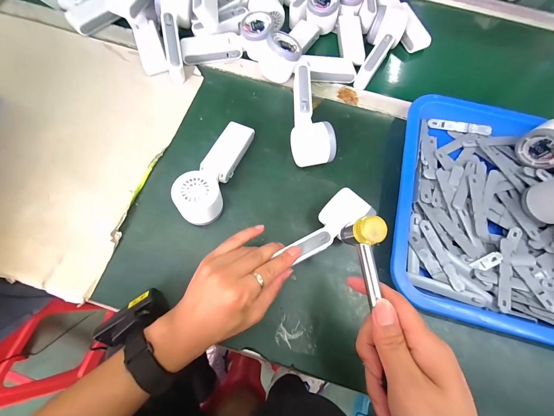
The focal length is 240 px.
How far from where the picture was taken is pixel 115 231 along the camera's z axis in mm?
330

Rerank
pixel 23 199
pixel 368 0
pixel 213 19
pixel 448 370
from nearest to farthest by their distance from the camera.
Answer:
pixel 448 370
pixel 23 199
pixel 213 19
pixel 368 0

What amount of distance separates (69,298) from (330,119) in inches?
17.88

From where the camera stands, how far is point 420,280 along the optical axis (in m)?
0.316

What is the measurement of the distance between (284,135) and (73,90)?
388 mm

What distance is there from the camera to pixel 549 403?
0.946 ft

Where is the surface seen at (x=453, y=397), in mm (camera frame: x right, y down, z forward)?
(119, 127, 162)

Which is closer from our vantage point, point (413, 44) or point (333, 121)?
point (333, 121)

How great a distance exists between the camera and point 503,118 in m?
0.385

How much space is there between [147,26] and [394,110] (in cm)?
46.0

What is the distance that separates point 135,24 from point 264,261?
48.0cm

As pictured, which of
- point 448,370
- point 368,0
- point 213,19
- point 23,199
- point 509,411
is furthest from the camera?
point 368,0

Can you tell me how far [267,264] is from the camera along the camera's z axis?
0.267m

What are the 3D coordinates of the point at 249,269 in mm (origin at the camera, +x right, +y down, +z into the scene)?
(-29, 65, 256)

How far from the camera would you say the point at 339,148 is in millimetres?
390

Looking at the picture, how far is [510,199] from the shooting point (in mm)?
355

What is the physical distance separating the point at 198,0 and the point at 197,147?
0.758 feet

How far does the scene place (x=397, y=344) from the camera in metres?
0.185

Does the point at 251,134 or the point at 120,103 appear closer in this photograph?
the point at 251,134

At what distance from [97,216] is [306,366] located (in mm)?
347

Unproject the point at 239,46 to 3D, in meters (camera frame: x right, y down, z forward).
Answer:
(-0.067, -0.291, 0.434)

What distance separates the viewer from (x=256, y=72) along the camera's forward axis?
0.428 m

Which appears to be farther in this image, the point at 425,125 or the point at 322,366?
the point at 425,125
